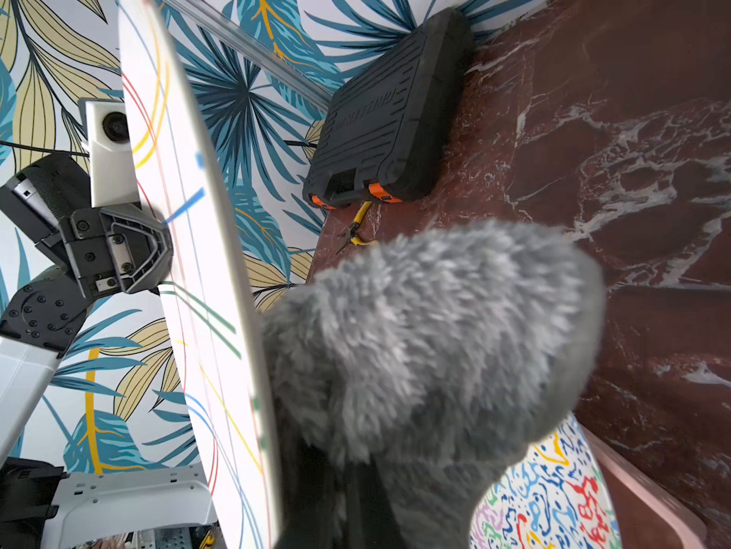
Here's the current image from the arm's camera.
Q1. Estimate depth: pixel x=553, y=145. Report lengths in inches. Reply in plain English.
A1. Looks like 14.5 inches.

Q2. please estimate depth for pixel x=21, y=197
Report lengths in inches. Reply in plain English.
A2. About 9.7 inches.

Q3. How much farther off is pixel x=226, y=68 than pixel x=664, y=47? Report lengths in inches. Reply in plain English.
A3. 14.3 inches behind.

Q4. How far is pixel x=467, y=137 from where the picture was taken? Report lengths in inches. Reply in plain English.
A4. About 18.7 inches from the camera.

Q5. How far off is pixel x=590, y=127 from whoever took this picture? Report lengths in inches. Reply in plain English.
A5. Looks like 13.6 inches.

Q6. Let me know the depth of pixel x=564, y=174. Report lengths in inches. Reply in plain English.
A6. Somewhere near 13.8 inches.

Q7. Estimate the true distance between pixel x=21, y=197 and pixel x=564, y=174. Report lengths in inches. Reply in plain English.
A7. Just about 20.9 inches.

